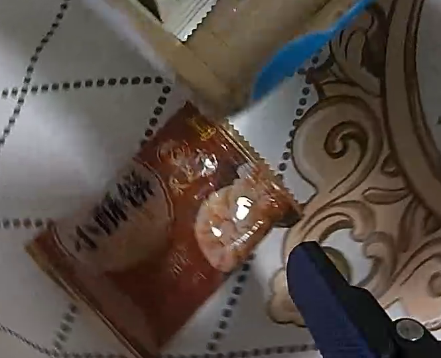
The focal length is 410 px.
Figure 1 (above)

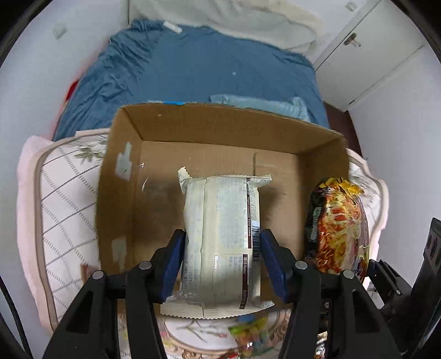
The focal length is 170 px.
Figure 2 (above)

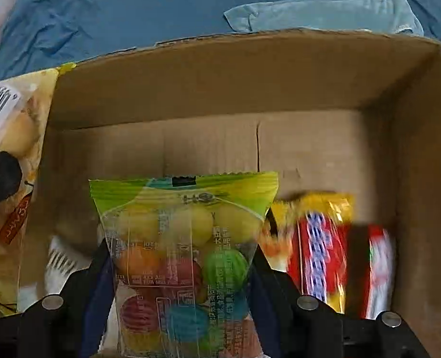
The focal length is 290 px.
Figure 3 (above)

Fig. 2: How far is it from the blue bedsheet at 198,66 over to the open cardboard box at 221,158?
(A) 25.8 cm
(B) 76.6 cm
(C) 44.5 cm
(B)
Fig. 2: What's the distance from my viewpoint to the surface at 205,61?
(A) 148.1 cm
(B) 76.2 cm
(B)
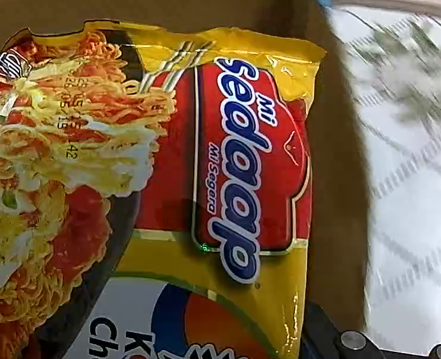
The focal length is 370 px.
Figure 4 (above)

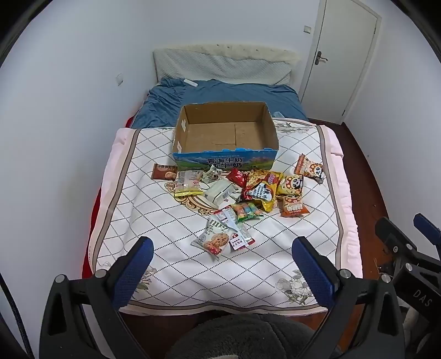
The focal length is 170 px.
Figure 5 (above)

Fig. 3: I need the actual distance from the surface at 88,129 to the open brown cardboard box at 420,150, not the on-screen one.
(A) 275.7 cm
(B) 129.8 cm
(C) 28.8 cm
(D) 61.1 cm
(C)
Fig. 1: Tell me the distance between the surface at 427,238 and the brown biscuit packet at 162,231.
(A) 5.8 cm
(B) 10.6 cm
(B)
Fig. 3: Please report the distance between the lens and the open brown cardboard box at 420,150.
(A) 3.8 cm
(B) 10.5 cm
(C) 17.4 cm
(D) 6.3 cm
(C)
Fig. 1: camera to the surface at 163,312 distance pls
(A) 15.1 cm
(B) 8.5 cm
(A)
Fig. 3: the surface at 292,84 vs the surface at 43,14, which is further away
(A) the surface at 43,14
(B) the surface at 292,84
(A)
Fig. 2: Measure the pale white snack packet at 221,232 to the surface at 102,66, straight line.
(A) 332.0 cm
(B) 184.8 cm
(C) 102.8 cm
(C)
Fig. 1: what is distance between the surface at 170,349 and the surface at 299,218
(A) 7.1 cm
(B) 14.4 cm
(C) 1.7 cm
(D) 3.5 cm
(A)
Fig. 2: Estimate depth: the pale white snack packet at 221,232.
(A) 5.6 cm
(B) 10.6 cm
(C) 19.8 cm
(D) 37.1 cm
(B)
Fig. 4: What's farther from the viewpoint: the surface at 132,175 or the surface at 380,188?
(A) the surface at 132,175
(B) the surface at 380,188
(B)
